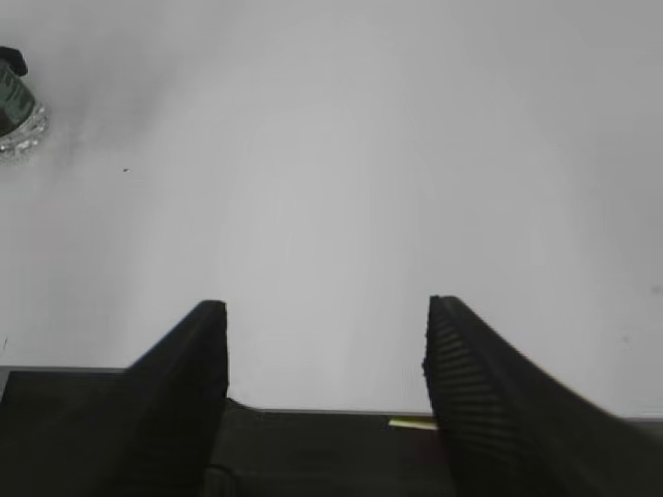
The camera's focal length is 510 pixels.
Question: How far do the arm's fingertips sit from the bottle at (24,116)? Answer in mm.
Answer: 379 mm.

